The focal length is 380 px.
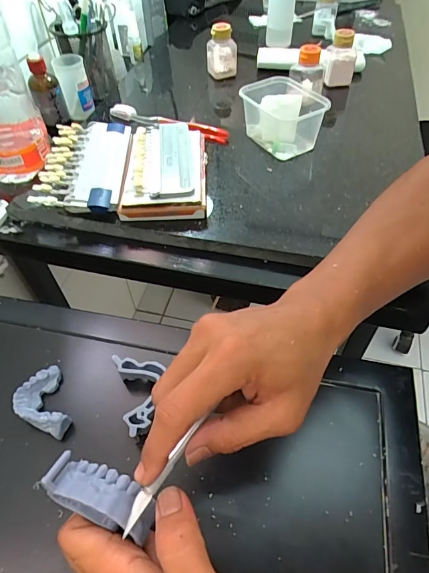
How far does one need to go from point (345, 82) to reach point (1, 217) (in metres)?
0.563

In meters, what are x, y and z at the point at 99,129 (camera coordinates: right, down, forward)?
(-0.154, -0.211, 0.516)

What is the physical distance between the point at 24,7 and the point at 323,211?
600 mm

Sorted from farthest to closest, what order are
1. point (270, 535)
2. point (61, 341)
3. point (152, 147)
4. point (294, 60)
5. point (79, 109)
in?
point (294, 60) > point (79, 109) > point (152, 147) > point (61, 341) > point (270, 535)

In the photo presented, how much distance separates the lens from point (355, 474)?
32.4 centimetres

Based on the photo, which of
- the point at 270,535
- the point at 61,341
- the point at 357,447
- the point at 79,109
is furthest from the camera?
the point at 79,109

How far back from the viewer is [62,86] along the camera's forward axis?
58.0 cm

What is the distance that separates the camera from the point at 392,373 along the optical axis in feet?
1.239

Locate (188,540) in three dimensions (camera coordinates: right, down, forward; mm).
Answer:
(-13, 133, 201)

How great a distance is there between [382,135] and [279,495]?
0.459m

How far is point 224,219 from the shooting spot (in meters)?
0.423

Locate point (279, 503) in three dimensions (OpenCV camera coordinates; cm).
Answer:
(5.3, 17.6, 31.2)

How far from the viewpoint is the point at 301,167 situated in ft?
1.600

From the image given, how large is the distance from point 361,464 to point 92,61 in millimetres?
693

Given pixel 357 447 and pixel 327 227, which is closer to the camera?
pixel 357 447

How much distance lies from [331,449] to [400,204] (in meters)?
0.223

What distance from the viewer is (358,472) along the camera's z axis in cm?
32.5

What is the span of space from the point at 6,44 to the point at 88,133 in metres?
0.124

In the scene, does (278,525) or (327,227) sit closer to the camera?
(278,525)

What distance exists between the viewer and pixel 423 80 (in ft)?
3.553

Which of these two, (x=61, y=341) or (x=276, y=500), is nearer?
(x=276, y=500)

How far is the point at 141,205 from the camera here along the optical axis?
0.414 m

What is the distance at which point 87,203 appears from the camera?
1.384 ft
